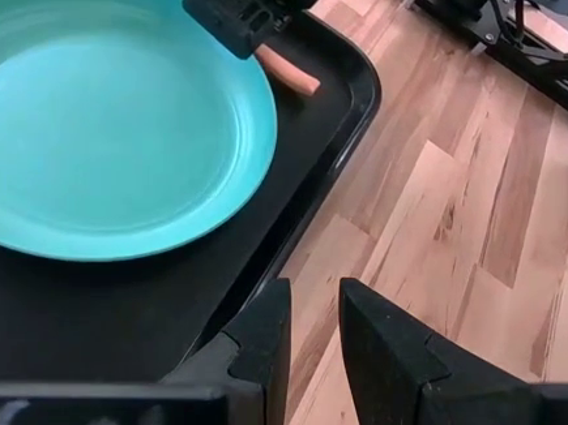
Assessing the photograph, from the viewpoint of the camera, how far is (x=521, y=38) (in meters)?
0.550

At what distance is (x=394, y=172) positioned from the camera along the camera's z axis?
406mm

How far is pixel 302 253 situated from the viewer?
1.096 ft

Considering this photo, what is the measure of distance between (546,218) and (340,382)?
0.305m

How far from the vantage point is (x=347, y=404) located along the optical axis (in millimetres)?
292

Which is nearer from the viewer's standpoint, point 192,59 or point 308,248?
point 308,248

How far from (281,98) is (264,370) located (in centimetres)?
36.2

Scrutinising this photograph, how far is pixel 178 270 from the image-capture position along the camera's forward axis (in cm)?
29.4

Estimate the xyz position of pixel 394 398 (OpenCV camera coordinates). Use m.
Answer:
(0.018, 0.030, 0.067)

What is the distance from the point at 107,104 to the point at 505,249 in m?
0.380

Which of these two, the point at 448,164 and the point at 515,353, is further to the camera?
the point at 448,164

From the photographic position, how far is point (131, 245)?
0.865 feet

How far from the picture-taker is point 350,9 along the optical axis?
0.501 metres

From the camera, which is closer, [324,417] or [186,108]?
[324,417]

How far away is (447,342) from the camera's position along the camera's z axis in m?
0.071

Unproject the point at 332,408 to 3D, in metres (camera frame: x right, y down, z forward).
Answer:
(0.033, 0.135, 0.286)

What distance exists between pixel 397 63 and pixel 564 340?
1.084 feet

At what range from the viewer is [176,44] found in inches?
14.56

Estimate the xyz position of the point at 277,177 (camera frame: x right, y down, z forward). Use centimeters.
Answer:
(-0.6, -2.9, 35.7)

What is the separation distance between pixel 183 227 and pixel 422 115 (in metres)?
0.300

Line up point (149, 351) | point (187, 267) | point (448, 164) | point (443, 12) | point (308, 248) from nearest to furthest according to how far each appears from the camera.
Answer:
point (149, 351) < point (187, 267) < point (308, 248) < point (448, 164) < point (443, 12)

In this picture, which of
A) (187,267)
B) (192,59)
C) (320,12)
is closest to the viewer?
(187,267)

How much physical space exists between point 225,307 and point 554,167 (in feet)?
1.392
